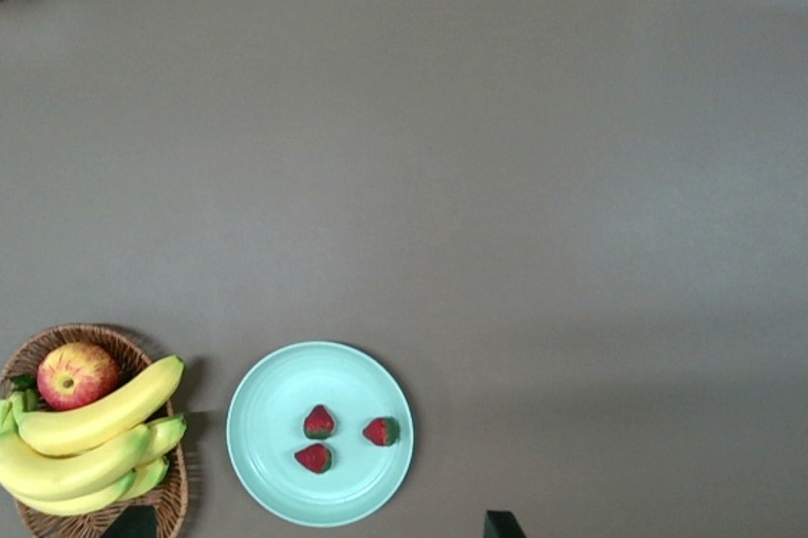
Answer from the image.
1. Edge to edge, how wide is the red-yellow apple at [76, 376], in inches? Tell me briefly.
The red-yellow apple at [76, 376] is roughly 3.1in across.
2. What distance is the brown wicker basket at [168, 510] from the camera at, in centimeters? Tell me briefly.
Relative to the camera, the brown wicker basket at [168, 510] sits at a depth of 61.2cm.
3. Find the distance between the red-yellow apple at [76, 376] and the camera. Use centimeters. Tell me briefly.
The red-yellow apple at [76, 376] is at a depth of 55.4cm.
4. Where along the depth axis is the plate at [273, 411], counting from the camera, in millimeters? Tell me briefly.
Looking through the camera, the plate at [273, 411] is about 607mm away.
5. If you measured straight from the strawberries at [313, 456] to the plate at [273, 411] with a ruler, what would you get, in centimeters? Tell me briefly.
The vector from the strawberries at [313, 456] to the plate at [273, 411] has a length of 6.9cm.
